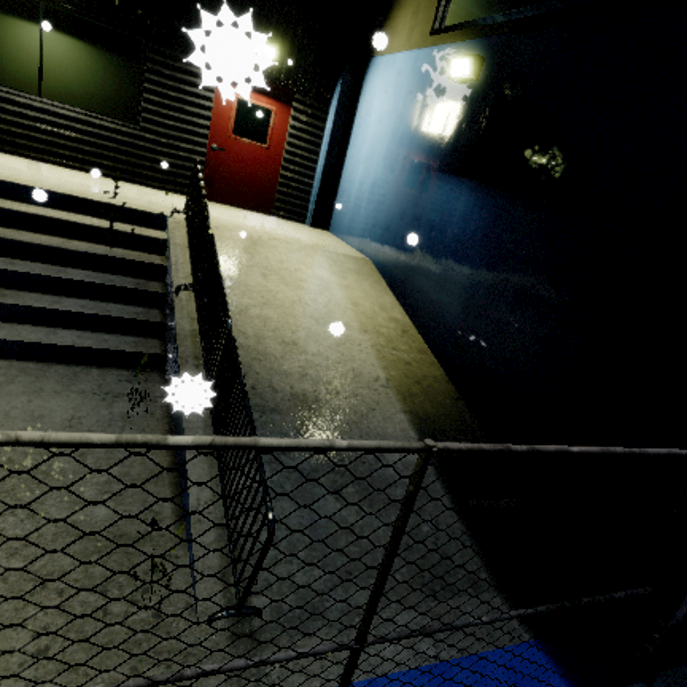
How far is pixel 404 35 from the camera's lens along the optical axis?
370 inches

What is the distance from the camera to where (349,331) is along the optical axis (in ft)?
23.5

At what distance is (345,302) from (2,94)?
6.85 meters

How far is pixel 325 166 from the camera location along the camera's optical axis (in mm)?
11342

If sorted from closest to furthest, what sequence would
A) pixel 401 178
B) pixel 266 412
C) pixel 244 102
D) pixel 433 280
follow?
pixel 266 412 → pixel 433 280 → pixel 401 178 → pixel 244 102

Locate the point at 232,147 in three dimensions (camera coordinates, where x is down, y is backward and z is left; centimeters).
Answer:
(-392, -1094, 216)

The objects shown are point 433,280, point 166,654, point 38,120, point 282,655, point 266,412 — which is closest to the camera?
point 282,655

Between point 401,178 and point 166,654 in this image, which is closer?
point 166,654

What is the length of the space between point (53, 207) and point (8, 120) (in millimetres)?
2972

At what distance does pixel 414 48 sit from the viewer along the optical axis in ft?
29.6

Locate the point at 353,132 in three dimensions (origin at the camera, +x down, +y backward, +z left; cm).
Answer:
(-438, -1113, -29)

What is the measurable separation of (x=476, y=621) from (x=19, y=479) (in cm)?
372

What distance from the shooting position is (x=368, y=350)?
6.88m

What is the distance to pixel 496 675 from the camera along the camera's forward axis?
3.35 m

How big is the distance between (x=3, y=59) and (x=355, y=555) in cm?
1004

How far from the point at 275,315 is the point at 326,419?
1.99 metres

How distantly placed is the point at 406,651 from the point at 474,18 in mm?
8217

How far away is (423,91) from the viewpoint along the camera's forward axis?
8542mm

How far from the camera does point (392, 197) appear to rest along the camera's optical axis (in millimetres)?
9168

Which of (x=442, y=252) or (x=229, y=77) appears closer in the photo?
(x=229, y=77)

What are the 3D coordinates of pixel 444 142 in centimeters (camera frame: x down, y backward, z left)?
(-298, -778, -155)

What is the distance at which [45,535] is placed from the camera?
376 centimetres
